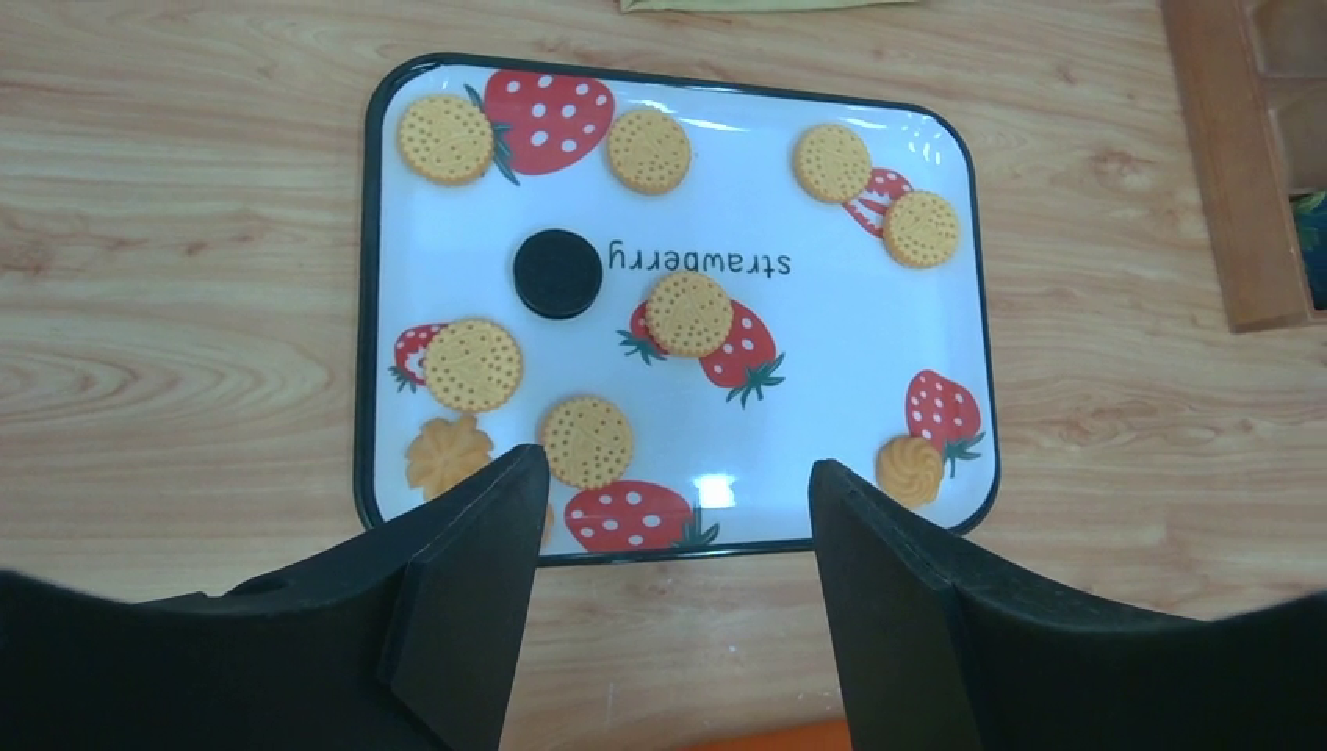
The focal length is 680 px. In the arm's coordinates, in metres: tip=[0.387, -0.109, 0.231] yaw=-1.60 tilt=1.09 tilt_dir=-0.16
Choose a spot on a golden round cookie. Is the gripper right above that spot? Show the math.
Golden round cookie: at (445, 136)
Where the gripper would land: (580, 494)
Error right in the image: about -0.080 m
Error up in the image: about 0.184 m
Image right, in the arm's axes = (cos(yaw), sin(yaw)) = (cos(-1.60), sin(-1.60)) = (-0.029, -1.000)
Image up, in the arm's axes = (-sin(yaw), cos(yaw)) = (1.000, -0.029)
Move = error right * image right + error up * image up = -0.080 * (-0.029, -1.000) + 0.184 * (1.000, -0.029) = (0.186, 0.075) m
New position = tip + move = (0.387, -0.109) + (0.186, 0.075) = (0.573, -0.034) m
Length of the move = sqrt(0.186^2 + 0.075^2) = 0.201 m
Lined up (within 0.02 m)? 0.201 >= 0.02, so no
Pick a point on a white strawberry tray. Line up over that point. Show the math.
White strawberry tray: at (850, 366)
Where the gripper would land: (580, 494)
Error right in the image: about 0.156 m
Error up in the image: about 0.078 m
Image right, in the arm's axes = (cos(yaw), sin(yaw)) = (cos(-1.60), sin(-1.60)) = (-0.029, -1.000)
Image up, in the arm's axes = (-sin(yaw), cos(yaw)) = (1.000, -0.029)
Move = error right * image right + error up * image up = 0.156 * (-0.029, -1.000) + 0.078 * (1.000, -0.029) = (0.073, -0.158) m
New position = tip + move = (0.387, -0.109) + (0.073, -0.158) = (0.460, -0.267) m
Length of the move = sqrt(0.073^2 + (-0.158)^2) = 0.174 m
Already lined up (within 0.02 m)? 0.174 >= 0.02, so no
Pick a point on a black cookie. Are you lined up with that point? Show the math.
Black cookie: at (559, 266)
Where the gripper would land: (580, 494)
Error right in the image: about -0.016 m
Error up in the image: about 0.120 m
Image right, in the arm's axes = (cos(yaw), sin(yaw)) = (cos(-1.60), sin(-1.60)) = (-0.029, -1.000)
Image up, in the arm's axes = (-sin(yaw), cos(yaw)) = (1.000, -0.029)
Move = error right * image right + error up * image up = -0.016 * (-0.029, -1.000) + 0.120 * (1.000, -0.029) = (0.120, 0.013) m
New position = tip + move = (0.387, -0.109) + (0.120, 0.013) = (0.507, -0.096) m
Length of the move = sqrt(0.120^2 + 0.013^2) = 0.121 m
Lined up (within 0.02 m)? 0.121 >= 0.02, so no
